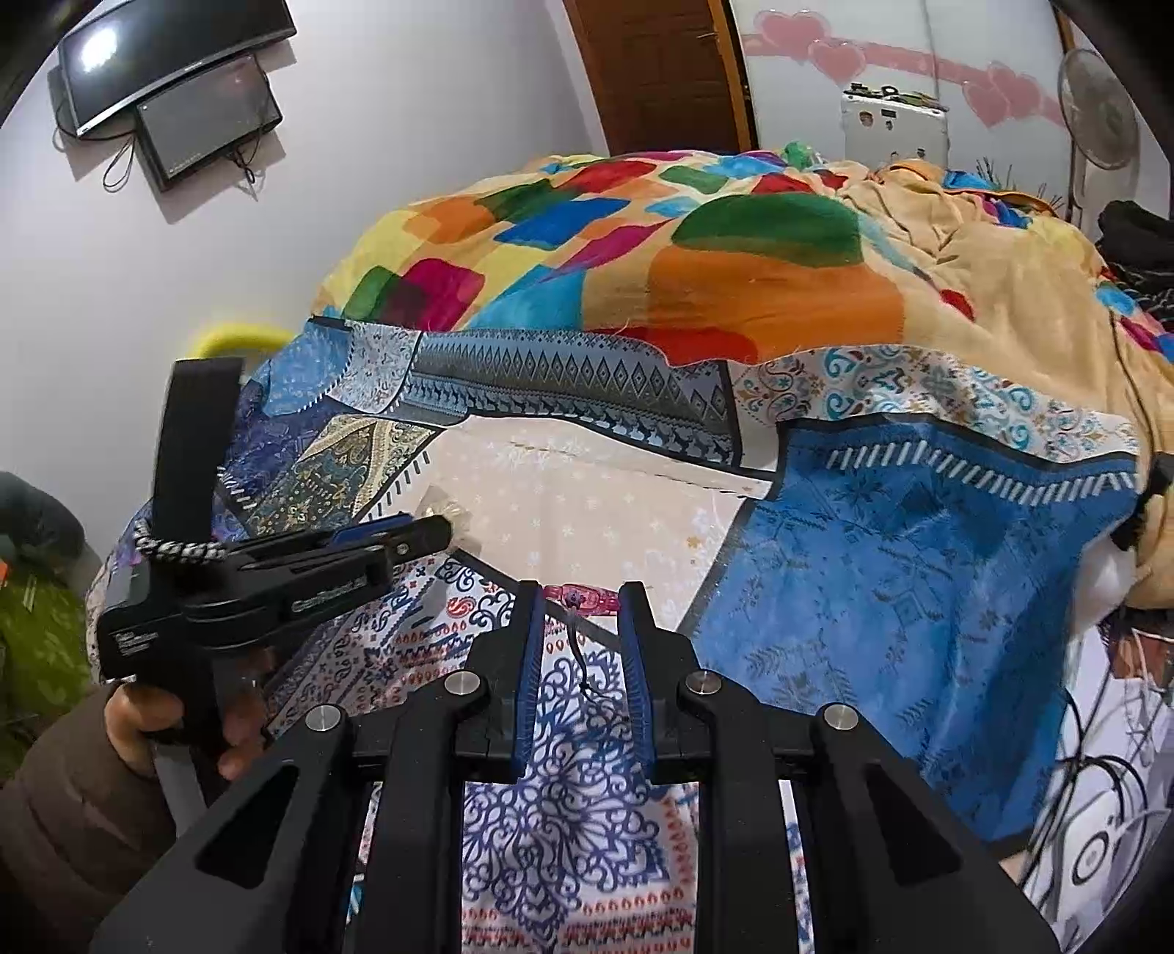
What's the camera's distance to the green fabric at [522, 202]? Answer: approximately 60.4 cm
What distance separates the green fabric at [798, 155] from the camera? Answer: approximately 62.3 cm
